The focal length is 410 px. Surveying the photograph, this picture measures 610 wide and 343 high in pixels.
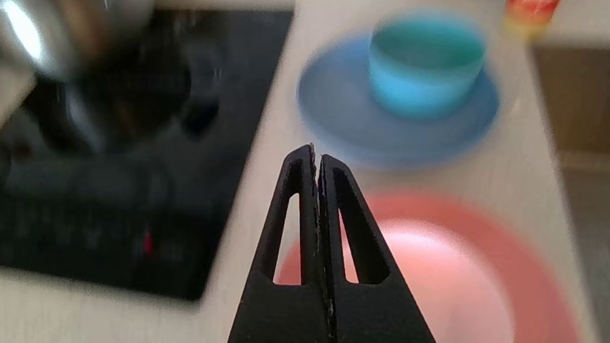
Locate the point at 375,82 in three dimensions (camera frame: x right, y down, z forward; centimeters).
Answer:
(6.7, -8.6, 40.7)

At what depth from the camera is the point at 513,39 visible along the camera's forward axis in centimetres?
49.0

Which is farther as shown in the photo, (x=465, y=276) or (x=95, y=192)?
(x=95, y=192)

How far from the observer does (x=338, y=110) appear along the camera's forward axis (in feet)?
1.37

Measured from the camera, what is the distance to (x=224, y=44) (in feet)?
1.69

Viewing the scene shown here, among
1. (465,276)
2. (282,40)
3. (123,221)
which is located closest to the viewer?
(465,276)

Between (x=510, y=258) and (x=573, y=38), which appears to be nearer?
(x=510, y=258)

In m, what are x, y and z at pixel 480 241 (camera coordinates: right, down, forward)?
(0.124, 0.050, 0.301)

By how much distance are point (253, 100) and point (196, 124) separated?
0.07 metres

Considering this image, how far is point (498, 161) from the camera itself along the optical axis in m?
0.38

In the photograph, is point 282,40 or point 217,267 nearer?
point 217,267

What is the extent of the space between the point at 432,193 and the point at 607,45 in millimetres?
304

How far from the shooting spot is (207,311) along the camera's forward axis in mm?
311

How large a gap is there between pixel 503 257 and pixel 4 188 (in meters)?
0.45

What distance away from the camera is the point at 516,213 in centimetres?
34.6

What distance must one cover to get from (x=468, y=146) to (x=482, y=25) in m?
0.22

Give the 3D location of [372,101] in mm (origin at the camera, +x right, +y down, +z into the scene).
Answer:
(67, -70, 427)

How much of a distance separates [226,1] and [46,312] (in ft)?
1.44

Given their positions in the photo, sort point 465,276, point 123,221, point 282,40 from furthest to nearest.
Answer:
point 282,40 > point 123,221 > point 465,276

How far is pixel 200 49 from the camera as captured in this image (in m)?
0.51

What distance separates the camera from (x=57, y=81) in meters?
0.46

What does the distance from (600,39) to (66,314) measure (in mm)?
605

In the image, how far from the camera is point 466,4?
0.54 m
